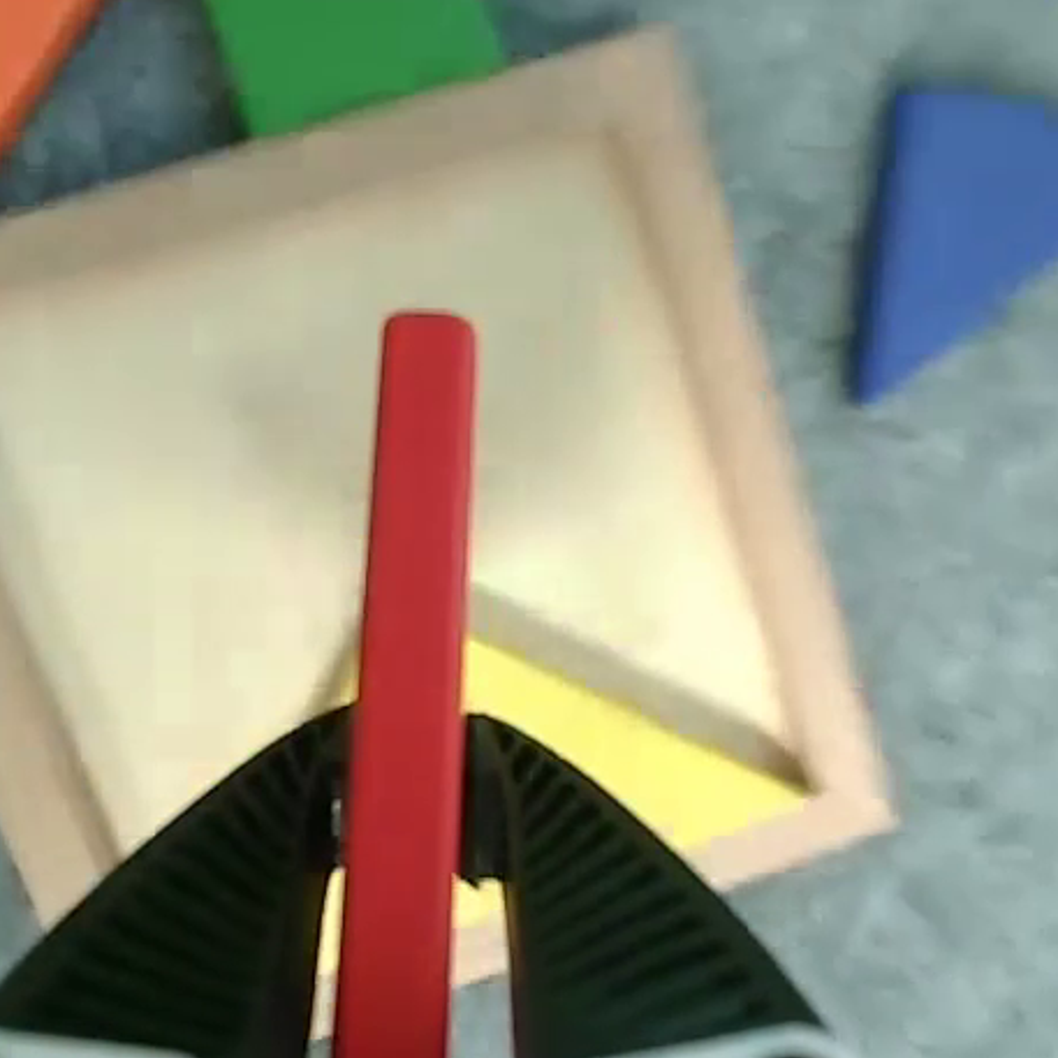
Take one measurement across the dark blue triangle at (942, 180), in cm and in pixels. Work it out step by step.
True span: about 3.1 cm
Opposite edges: (892, 119), (1026, 282)
Apparent span = sqrt((1026 - 892)^2 + (282 - 119)^2) = 211 px
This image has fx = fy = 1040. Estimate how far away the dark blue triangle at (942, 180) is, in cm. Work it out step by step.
Depth = focal length * true span / apparent span = 1040 * 3.1 / 211 = 15.3 cm
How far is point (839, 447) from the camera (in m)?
0.162
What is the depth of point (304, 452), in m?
0.148
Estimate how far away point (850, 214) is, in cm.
15.9
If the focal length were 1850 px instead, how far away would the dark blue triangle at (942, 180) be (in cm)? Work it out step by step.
Depth = focal length * true span / apparent span = 1850 * 3.1 / 211 = 27.2 cm
